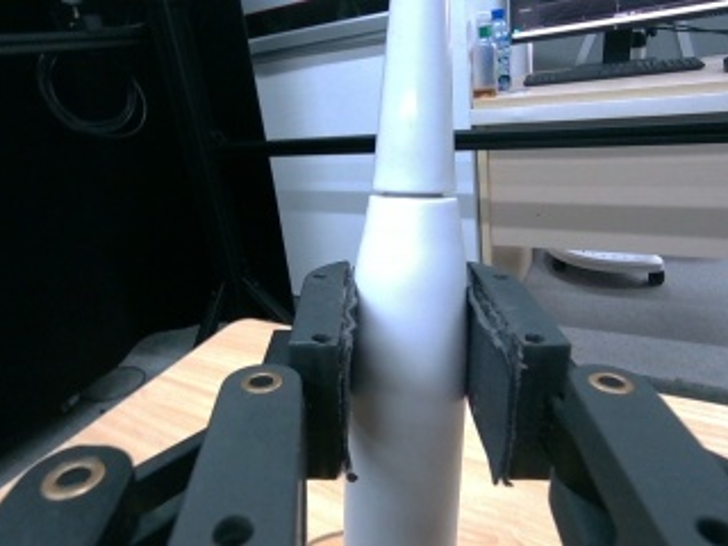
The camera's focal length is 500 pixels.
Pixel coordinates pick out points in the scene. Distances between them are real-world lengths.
[INFO] distance between the spot at (169, 437) and the spot at (58, 96): 108.6 cm
[INFO] depth to the spot at (169, 437): 44.6 cm
[INFO] the spot at (58, 96) minus the spot at (426, 37) depth: 108.8 cm
[INFO] closer to camera (the spot at (483, 203) vs the spot at (638, 39)): The spot at (483, 203)
[INFO] the spot at (203, 399) z distance from camera: 49.1 cm
[INFO] depth at the spot at (706, 208): 115.6 cm
